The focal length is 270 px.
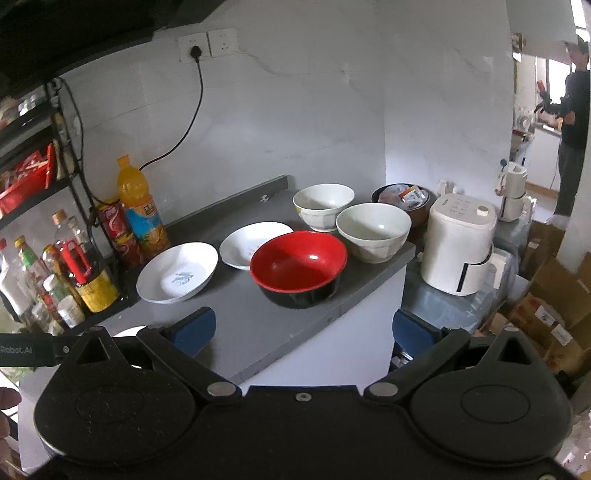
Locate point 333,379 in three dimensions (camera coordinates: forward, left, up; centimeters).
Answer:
(59.6, -7.1, -32.4)

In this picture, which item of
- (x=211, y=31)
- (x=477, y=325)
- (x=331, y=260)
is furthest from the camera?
(x=477, y=325)

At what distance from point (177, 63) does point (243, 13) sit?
0.250 meters

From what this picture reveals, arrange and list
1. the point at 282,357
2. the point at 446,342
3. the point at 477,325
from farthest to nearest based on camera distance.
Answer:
1. the point at 477,325
2. the point at 282,357
3. the point at 446,342

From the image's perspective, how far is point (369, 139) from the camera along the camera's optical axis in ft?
3.533

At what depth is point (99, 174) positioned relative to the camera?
0.533m

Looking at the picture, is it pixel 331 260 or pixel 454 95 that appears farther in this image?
pixel 454 95

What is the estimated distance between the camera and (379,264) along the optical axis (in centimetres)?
53.2

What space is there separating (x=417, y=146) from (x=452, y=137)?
172 mm

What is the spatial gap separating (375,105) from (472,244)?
0.722 metres

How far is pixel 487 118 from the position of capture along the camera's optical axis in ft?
2.341

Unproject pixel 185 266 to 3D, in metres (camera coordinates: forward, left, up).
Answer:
(0.602, 0.279, -0.054)

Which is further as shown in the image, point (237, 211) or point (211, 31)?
point (237, 211)

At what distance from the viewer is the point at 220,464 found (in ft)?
0.110

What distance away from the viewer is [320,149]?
3.084 feet

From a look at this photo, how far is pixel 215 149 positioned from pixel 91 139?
0.358m

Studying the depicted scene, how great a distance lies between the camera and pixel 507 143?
69.2cm

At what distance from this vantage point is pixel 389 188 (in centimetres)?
106.1

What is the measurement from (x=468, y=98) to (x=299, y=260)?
826mm

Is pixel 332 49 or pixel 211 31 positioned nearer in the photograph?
pixel 211 31

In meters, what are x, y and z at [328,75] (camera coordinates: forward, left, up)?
(0.827, -0.086, 0.589)

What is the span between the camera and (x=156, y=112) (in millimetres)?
565

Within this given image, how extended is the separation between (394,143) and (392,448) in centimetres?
123.2
